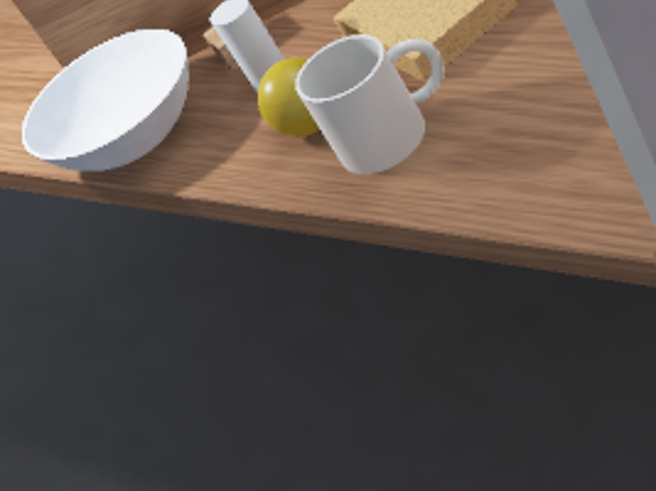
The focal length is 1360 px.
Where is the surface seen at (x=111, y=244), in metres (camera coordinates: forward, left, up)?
(2.790, 0.435, 0.005)

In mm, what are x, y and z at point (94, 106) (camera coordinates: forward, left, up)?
(1322, 224, 135)

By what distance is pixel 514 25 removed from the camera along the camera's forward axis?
1.134 metres

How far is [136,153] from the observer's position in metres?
1.220

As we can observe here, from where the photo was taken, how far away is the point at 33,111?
1.291 metres

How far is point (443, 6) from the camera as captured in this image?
1150mm

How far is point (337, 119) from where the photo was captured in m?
1.047

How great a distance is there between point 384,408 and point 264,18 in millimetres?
958

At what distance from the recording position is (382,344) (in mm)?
2240

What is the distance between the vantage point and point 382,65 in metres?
1.039

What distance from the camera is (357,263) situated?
2.404m
